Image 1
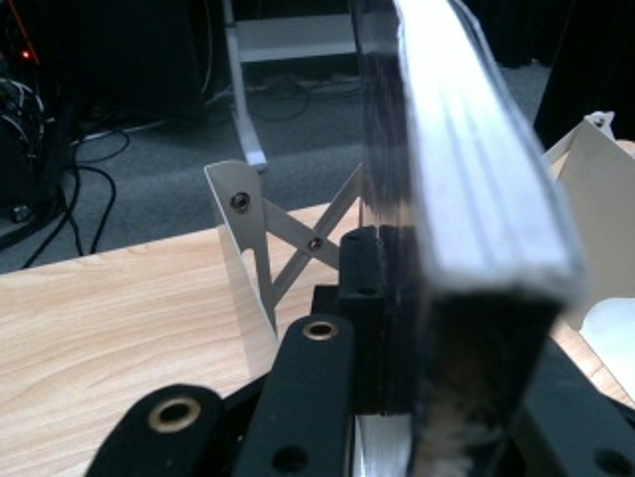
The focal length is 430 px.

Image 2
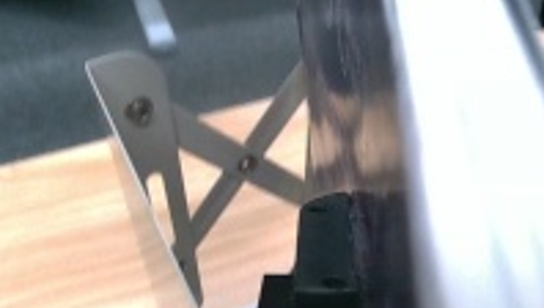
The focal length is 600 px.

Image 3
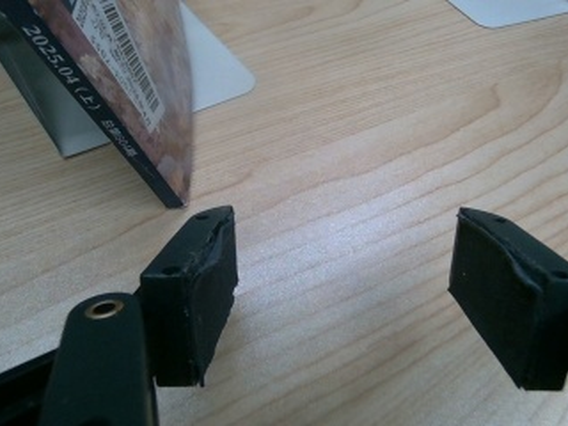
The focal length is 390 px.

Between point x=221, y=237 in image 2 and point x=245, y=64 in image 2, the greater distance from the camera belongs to point x=245, y=64 in image 2.
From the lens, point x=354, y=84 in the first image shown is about 2.1m away.
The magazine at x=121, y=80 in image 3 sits 0.1m from the camera.
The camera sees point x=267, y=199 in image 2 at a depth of 0.4m.
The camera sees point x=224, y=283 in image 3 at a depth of 0.1m.
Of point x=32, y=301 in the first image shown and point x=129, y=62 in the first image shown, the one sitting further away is point x=129, y=62 in the first image shown.
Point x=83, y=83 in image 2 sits 1.5m from the camera.
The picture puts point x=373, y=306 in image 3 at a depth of 0.1m.
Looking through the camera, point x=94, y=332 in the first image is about 0.3m away.
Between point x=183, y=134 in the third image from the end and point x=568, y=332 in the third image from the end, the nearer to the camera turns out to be point x=568, y=332 in the third image from the end.
